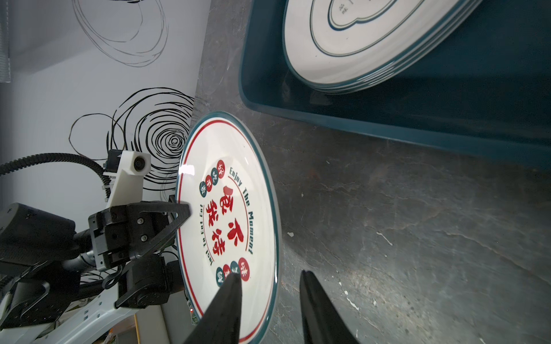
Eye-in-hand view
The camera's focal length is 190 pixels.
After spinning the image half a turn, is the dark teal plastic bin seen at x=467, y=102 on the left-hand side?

yes

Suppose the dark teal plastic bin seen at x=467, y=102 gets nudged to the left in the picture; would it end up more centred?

yes

